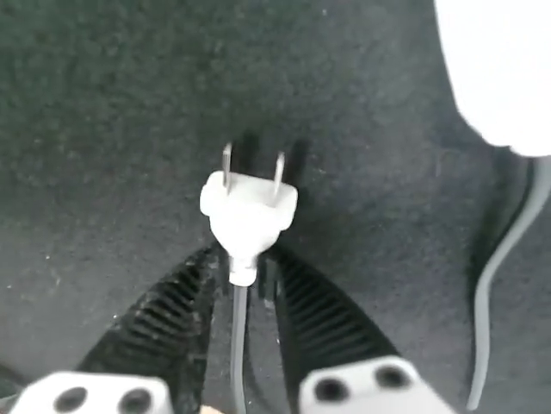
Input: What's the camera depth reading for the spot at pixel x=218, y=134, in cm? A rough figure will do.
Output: 10
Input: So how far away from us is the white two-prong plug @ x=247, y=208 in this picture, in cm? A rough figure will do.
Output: 10
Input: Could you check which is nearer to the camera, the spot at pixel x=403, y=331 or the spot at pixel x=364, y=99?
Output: spot at pixel x=364, y=99
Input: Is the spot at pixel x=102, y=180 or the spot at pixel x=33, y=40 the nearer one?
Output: spot at pixel x=33, y=40
